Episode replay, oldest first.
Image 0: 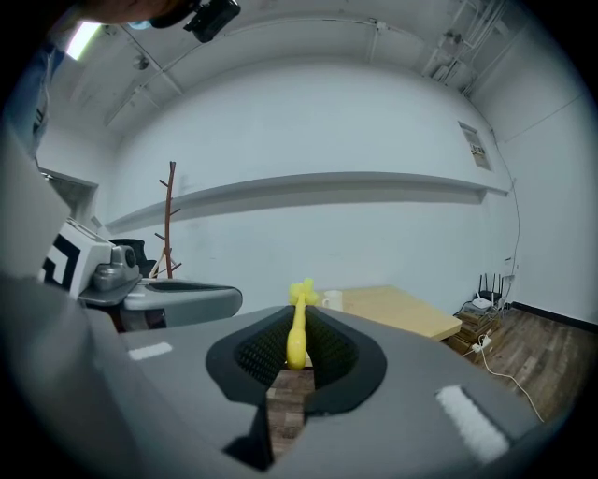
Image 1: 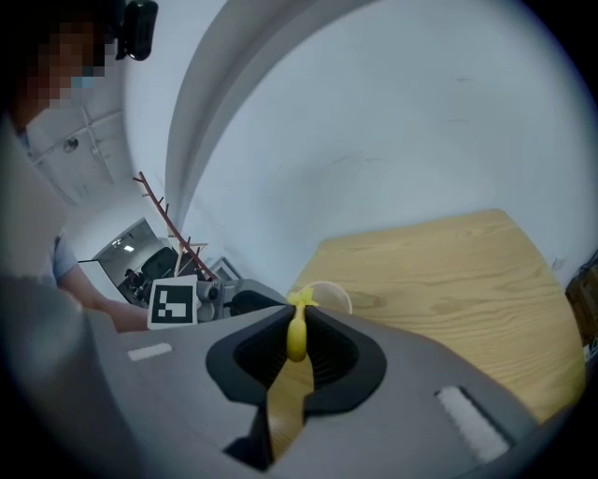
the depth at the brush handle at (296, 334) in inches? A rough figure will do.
That's 3 inches.
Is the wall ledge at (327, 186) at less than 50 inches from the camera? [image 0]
Yes.
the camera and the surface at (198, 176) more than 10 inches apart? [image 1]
Yes.
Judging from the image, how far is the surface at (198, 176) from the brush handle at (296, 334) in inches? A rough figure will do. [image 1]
Best guess: 40 inches.
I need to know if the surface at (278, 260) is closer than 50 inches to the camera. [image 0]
Yes.
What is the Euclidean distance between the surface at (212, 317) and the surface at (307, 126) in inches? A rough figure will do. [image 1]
~19 inches
